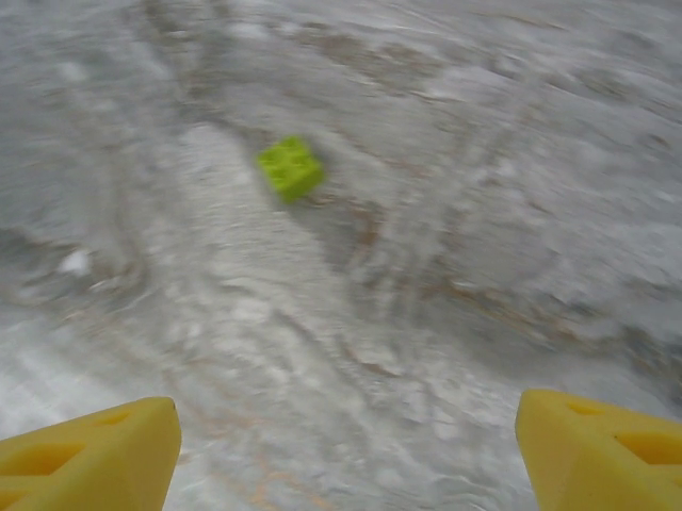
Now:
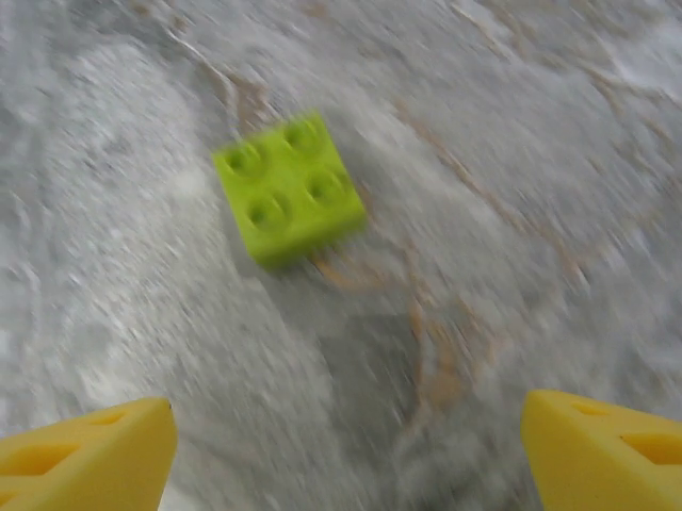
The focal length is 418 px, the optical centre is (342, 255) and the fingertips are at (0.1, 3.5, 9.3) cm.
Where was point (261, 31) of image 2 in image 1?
[266, 107]
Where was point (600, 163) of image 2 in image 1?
[426, 132]
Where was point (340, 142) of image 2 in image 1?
[310, 147]
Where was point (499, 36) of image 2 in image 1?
[374, 87]
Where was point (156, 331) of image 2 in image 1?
[239, 241]
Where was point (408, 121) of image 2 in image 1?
[338, 132]
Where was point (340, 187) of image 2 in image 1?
[311, 159]
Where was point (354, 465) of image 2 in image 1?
[335, 274]
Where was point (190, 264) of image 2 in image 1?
[249, 210]
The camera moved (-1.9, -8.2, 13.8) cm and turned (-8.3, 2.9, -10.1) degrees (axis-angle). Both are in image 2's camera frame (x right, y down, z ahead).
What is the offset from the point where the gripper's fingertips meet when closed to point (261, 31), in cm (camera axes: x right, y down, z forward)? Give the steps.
Match in image 1: (266, 107)
Lens distortion: small
Without the rotation = (266, 107) rotated by (8.3, -2.9, 10.1) degrees = (273, 19)
Disparity in x = 273 − 261 = 12 px
Pixels from centre = 273 − 342 = -69 px
Depth = (focal length × move right − pixels from centre × move ahead) / disparity = (418 × (-1.9) − (-69) × 13.8) / 12 = (-794.2 − (-952.2)) / 12 = 158 / 12 = 13.2 cm
Right of the camera = (x − centre x) × depth / focal length = (261 − 342) × 13.2 / 418 = -2.6 cm
Down from the camera = (y − centre y) × depth / focal length = (31 − 255) × 13.2 / 418 = -7.1 cm
Offset = (right, down, depth) − fingertips = (-2.6, -7.1, 13.2) − (0.1, 3.5, 9.3) = (-2.7, -10.6, 3.9) cm
Would the fingertips close on that exact spot? no
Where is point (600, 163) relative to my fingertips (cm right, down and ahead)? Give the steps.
Match in image 1: (426, 132)
Lens distortion: small
Without the rotation = (426, 132) rotated by (8.3, -2.9, 10.1) degrees = (435, 81)
Disparity in x = 435 − 600 = -165 px
Pixels from centre = 435 − 342 = 93 px
Depth = (focal length × move right − pixels from centre × move ahead) / disparity = (418 × (-1.9) − 93 × 13.8) / (-165) = (-794.2 − 1283.4) / (-165) = -2077.6 / (-165) = 12.6 cm
Right of the camera = (x − centre x) × depth / focal length = (600 − 342) × 12.6 / 418 = 7.8 cm
Down from the camera = (y − centre y) × depth / focal length = (163 − 255) × 12.6 / 418 = -2.8 cm
Offset = (right, down, depth) − fingertips = (7.8, -2.8, 12.6) − (0.1, 3.5, 9.3) = (7.7, -6.3, 3.3) cm
Would the fingertips close on that exact spot? no
